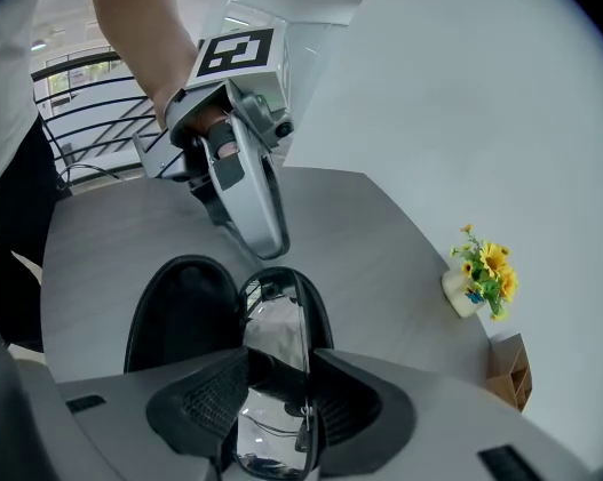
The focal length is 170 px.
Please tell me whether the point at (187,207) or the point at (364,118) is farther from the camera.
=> That's the point at (364,118).
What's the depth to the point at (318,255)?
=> Maybe 9.8 inches.
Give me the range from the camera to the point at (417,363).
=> Estimated at 7.9 inches.
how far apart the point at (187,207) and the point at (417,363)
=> Approximately 15.7 inches.
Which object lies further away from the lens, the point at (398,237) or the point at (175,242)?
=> The farther one is the point at (398,237).
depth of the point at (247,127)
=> 5.2 inches from the camera.
